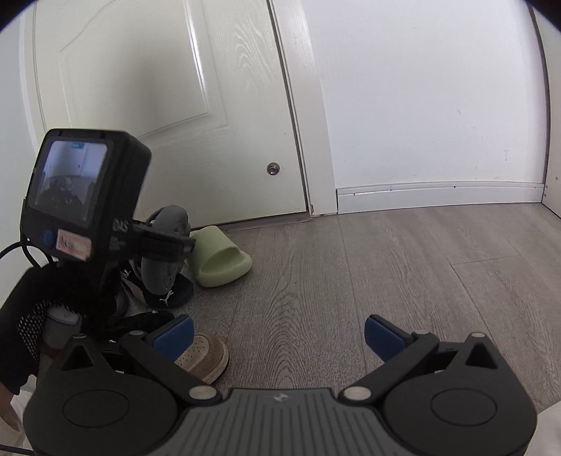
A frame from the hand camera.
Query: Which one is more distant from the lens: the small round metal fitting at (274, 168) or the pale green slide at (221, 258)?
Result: small round metal fitting
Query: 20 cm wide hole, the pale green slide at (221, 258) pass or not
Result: yes
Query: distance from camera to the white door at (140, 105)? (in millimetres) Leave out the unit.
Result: 504
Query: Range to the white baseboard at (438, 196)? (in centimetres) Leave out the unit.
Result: 58.1
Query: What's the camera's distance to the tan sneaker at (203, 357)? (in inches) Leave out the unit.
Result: 11.5
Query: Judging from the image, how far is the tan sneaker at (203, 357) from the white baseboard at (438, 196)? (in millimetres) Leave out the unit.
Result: 639
